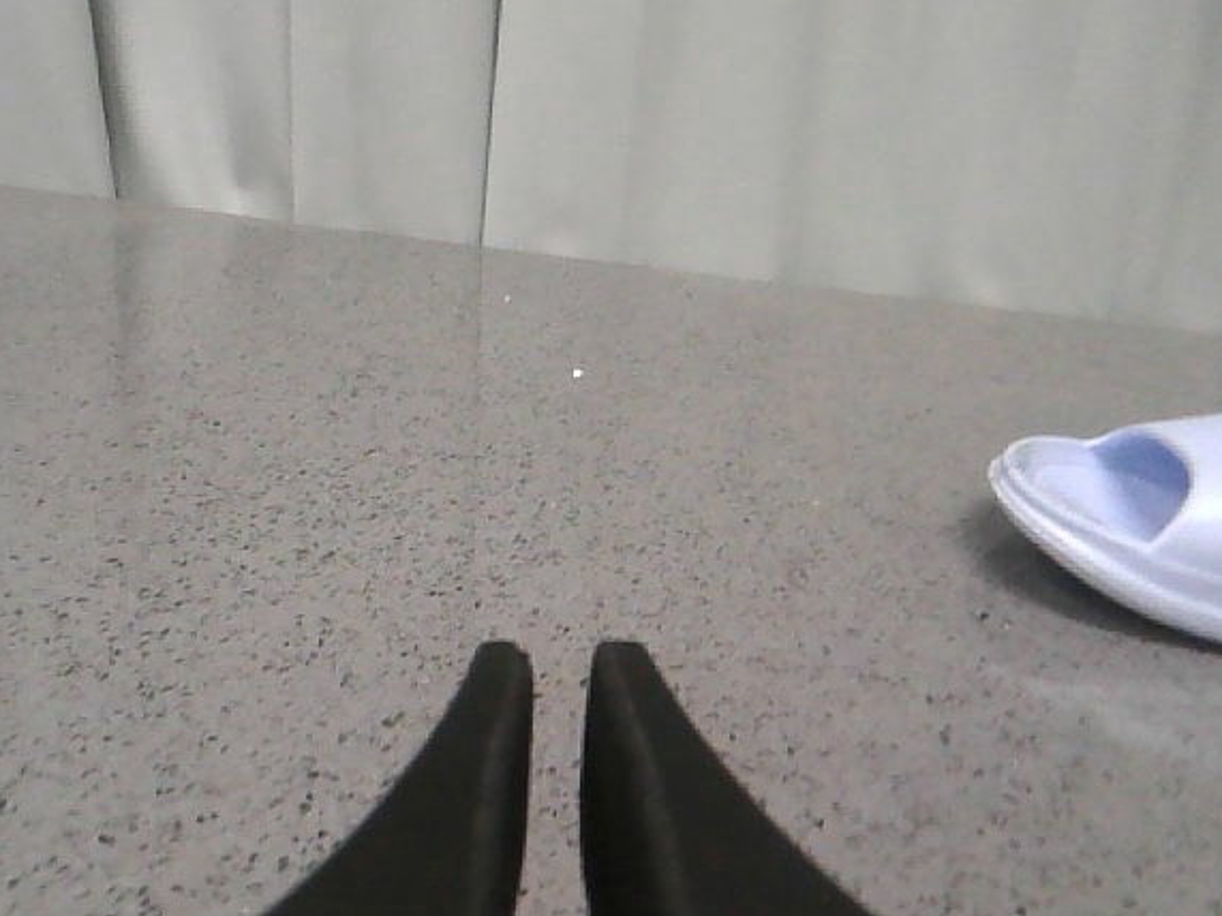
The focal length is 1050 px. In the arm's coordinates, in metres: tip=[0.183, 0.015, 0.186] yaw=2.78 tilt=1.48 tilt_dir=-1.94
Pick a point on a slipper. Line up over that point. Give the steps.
Slipper: at (1141, 508)
Where the gripper would land: below the picture
Error right in the picture ≈ 0.182 m
Error up in the picture ≈ 0.185 m
Picture right, in the arm's axes = (cos(yaw), sin(yaw)) = (cos(2.78), sin(2.78)) = (-0.935, 0.354)
Picture up, in the arm's axes = (-sin(yaw), cos(yaw)) = (-0.354, -0.935)
Move = error right × picture right + error up × picture up = 0.182 × (-0.935, 0.354) + 0.185 × (-0.354, -0.935) = (-0.236, -0.109) m
Target = tip + move = (0.183, 0.015) + (-0.236, -0.109) = (-0.053, -0.094) m
Distance to move = √((-0.236)² + (-0.109)²) = 0.260 m
Lined up to begin with (within 0.02 m)? 0.260 ≥ 0.02, so no
